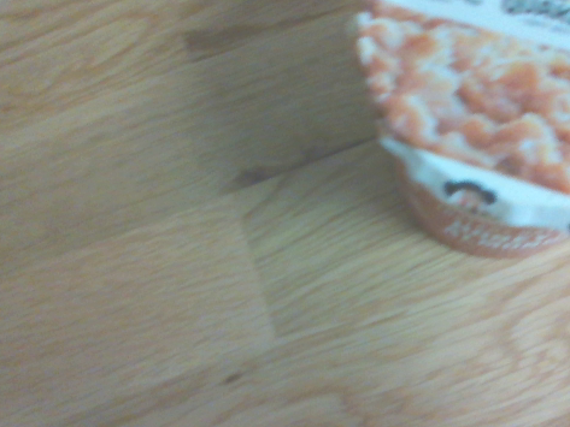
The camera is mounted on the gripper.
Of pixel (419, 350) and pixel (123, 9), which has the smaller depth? pixel (419, 350)
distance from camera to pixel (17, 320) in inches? about 9.0 inches
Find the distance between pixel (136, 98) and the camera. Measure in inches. about 9.8 inches
